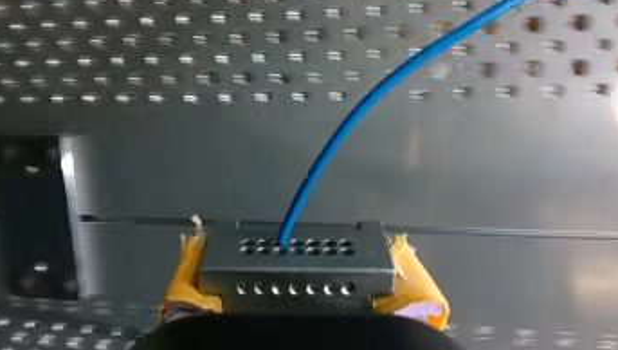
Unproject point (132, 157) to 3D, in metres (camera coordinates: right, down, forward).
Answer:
(-0.100, -0.010, 0.303)

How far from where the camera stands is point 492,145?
10.58 inches

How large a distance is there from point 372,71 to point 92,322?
0.734ft

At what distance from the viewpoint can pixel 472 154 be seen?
27.1 cm

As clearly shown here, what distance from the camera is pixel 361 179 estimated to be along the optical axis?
0.283m

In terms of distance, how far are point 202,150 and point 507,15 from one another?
0.546ft

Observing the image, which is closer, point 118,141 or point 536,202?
point 536,202

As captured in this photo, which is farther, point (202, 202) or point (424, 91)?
point (202, 202)

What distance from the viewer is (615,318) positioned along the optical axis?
0.899 feet

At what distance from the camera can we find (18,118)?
311 mm

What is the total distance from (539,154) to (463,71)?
0.054 metres

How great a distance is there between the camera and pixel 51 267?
32.1 centimetres

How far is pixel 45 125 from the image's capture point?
30.9 cm

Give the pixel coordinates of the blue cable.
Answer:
(391, 83)

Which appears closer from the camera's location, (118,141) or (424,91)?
(424,91)

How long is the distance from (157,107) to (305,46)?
88 mm

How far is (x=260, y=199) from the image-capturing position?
0.967 feet

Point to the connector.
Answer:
(292, 260)

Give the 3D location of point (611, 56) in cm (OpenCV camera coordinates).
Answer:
(13.7, -5.3, 25.3)
